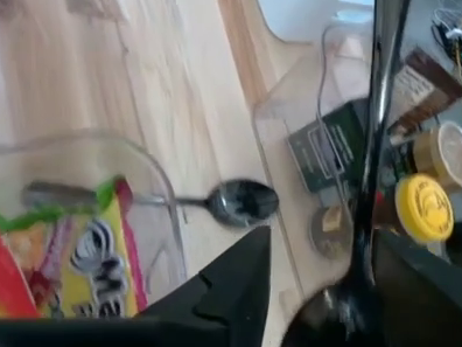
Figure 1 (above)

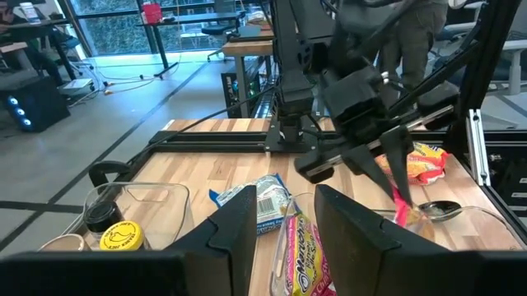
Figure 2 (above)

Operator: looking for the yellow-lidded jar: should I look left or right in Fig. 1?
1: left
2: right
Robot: 2: right
